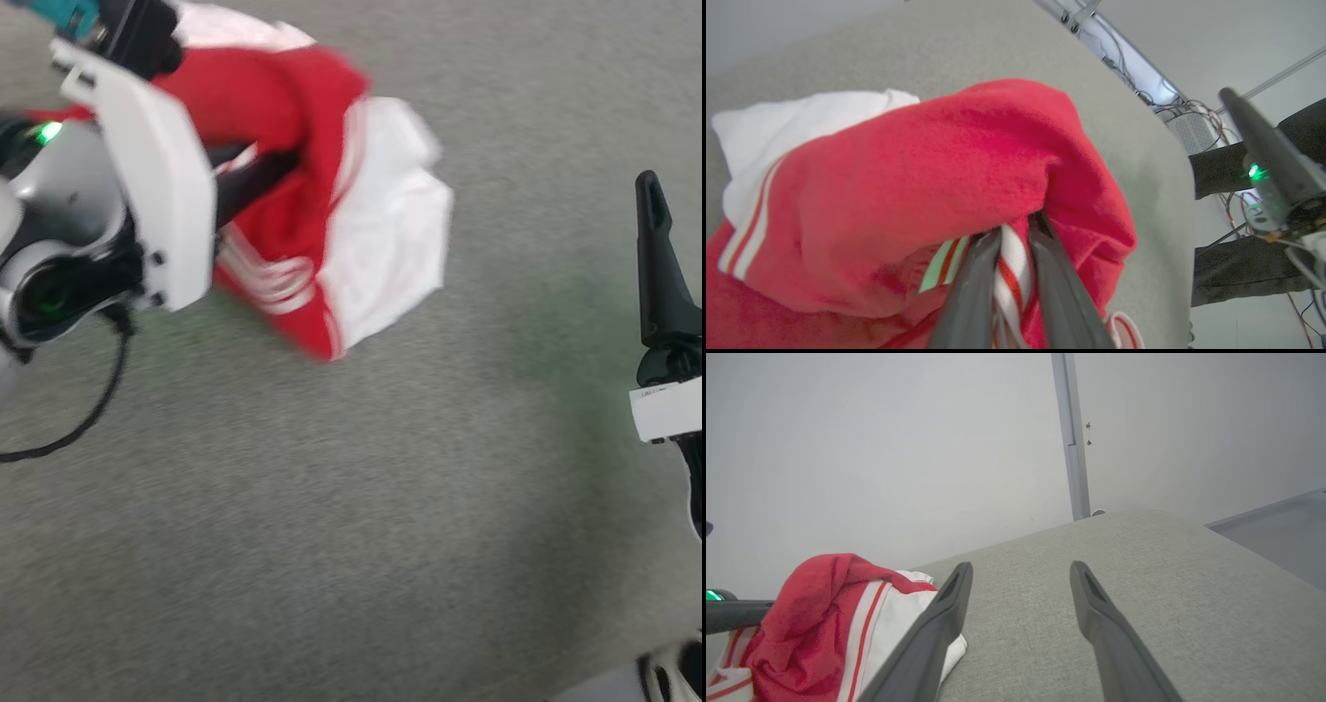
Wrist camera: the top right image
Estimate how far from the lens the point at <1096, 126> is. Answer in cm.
Around 34.7 cm.
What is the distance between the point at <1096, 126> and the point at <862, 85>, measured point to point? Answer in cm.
~28.7 cm
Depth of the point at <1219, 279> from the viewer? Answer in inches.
Depth: 24.2 in.
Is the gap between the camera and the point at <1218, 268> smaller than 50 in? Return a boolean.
True
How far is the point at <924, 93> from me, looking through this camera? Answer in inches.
Approximately 9.3 in.
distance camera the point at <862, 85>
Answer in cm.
It's roughly 21.2 cm from the lens.
